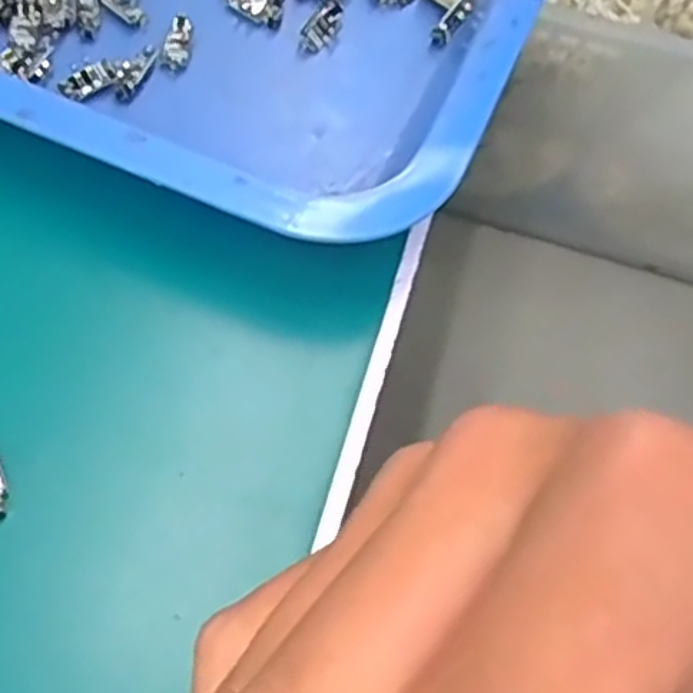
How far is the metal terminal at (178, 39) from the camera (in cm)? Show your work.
Edge pixels: (185, 15), (171, 71)
Actual size ~ 2.3 cm
Size in pixels = sqrt((185 - 171)**2 + (71 - 15)**2) = 58 px
Focal length ~ 880 px
Distance from the camera = focal length * actual size / size in pixels = 880 * 2.3 / 58 = 34.9 cm
